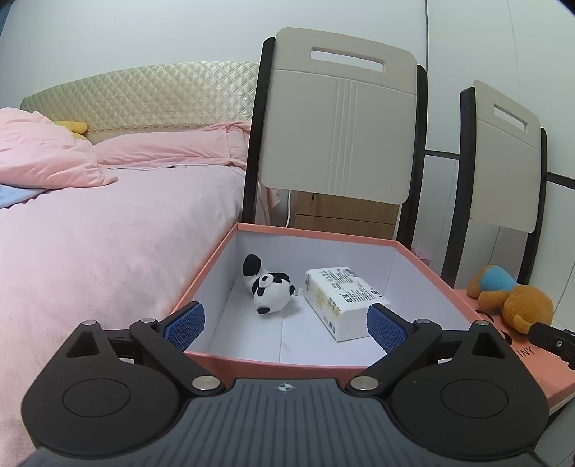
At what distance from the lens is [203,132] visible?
0.901m

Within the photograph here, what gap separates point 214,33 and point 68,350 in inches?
58.65

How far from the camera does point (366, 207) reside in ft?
3.087

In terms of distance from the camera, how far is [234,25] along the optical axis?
40.45 inches

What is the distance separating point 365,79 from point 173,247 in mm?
441

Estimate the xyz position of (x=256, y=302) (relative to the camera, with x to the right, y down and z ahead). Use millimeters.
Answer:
(-43, 89, 383)

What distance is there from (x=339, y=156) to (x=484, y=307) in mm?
381

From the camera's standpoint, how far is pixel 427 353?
0.075 m

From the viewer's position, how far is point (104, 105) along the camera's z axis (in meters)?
1.021

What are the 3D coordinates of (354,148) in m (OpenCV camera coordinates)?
(0.124, -0.167, 0.455)

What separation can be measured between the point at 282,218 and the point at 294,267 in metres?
0.573

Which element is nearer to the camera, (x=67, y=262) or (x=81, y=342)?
(x=81, y=342)

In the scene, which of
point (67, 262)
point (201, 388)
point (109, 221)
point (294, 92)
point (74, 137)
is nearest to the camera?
point (201, 388)

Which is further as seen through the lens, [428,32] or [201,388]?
[428,32]

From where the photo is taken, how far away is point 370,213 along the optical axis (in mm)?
949

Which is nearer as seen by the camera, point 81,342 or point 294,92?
point 81,342

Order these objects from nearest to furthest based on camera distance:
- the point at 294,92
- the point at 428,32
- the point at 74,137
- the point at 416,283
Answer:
the point at 416,283
the point at 294,92
the point at 74,137
the point at 428,32

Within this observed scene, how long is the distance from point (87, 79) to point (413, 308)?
1746mm

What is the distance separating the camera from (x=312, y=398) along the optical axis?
0.055 meters

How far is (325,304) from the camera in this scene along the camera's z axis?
0.376 meters

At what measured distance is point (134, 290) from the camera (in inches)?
6.84

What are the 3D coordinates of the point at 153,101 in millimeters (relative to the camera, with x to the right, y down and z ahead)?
(-628, -663, 1047)

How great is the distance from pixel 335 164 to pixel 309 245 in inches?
6.02
